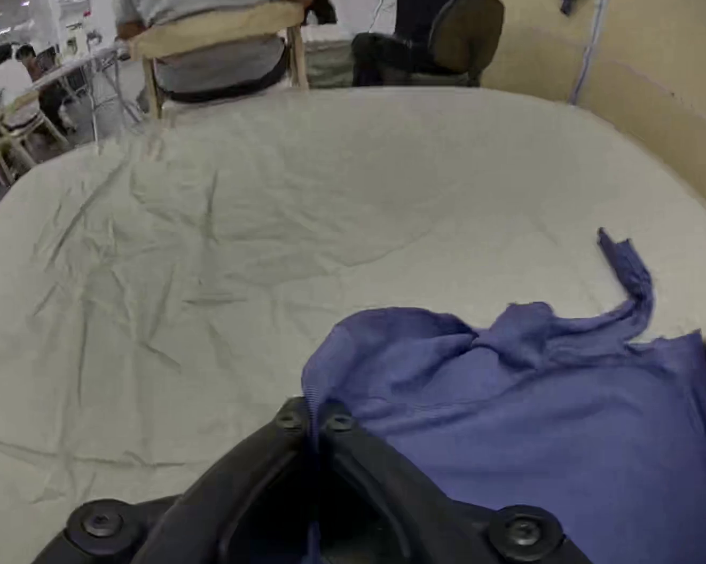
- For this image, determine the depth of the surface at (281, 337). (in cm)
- 23.4 cm.
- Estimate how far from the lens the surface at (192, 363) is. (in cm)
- 21.4 cm.
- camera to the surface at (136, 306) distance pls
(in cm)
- 24.1 cm.
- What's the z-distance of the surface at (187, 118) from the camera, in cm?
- 54.5 cm.
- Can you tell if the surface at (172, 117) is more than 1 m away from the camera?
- No.
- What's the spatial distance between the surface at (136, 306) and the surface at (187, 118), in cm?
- 52.3 cm.
